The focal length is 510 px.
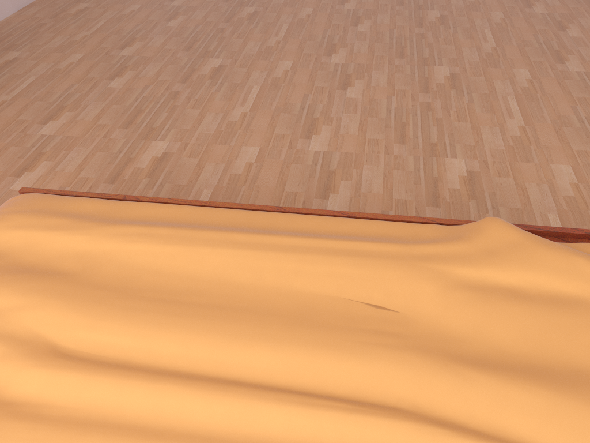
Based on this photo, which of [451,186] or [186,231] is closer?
[186,231]

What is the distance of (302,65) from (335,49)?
0.25 meters

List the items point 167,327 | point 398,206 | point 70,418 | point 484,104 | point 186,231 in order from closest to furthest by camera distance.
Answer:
1. point 70,418
2. point 167,327
3. point 186,231
4. point 398,206
5. point 484,104

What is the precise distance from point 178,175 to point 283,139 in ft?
1.44

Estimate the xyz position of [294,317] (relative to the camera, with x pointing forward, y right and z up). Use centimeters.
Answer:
(92, 0, -17)

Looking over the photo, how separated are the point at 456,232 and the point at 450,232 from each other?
1 centimetres

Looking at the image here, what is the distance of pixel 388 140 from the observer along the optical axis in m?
1.99

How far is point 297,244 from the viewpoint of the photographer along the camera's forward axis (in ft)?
3.48

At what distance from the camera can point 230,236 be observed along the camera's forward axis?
109 cm

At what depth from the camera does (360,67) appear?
250 centimetres

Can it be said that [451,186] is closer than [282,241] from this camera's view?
No

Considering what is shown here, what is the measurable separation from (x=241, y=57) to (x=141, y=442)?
2228mm

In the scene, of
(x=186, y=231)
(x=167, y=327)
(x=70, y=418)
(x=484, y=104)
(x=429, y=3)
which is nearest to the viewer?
(x=70, y=418)

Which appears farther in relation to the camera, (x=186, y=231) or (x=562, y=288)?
(x=186, y=231)

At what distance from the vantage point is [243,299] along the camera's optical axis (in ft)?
3.16

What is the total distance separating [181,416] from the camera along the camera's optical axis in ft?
2.54

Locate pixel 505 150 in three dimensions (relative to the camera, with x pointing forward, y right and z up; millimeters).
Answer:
(1908, 784, 266)

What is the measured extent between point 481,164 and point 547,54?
3.68ft

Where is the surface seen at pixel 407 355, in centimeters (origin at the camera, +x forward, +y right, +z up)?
(84, 18, -22)

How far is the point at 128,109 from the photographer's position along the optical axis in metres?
2.25

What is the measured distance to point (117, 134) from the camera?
6.83ft

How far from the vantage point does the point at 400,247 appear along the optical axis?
1.05 meters

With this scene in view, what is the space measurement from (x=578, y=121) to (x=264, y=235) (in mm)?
1603
